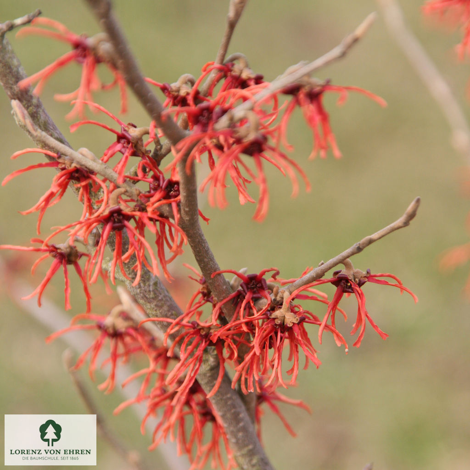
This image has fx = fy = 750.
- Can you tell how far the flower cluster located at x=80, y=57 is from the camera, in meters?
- Approximately 0.277 meters
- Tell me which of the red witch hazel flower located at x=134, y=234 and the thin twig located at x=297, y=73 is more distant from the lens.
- The red witch hazel flower
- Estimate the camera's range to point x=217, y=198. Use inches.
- Approximately 11.3 inches
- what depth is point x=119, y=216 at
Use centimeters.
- Approximately 31.4 centimeters
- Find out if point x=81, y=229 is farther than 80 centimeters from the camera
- No
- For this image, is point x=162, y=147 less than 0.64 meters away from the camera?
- Yes
